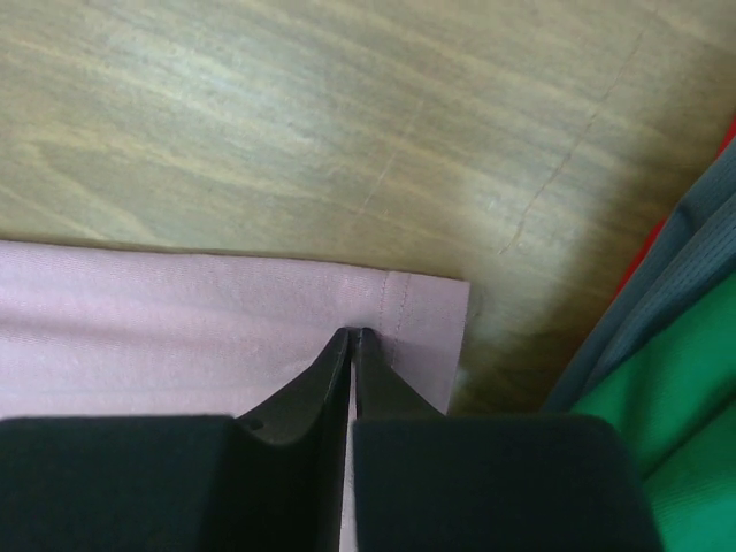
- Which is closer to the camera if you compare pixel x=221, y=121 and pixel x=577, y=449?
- It looks like pixel x=577, y=449 is nearer.
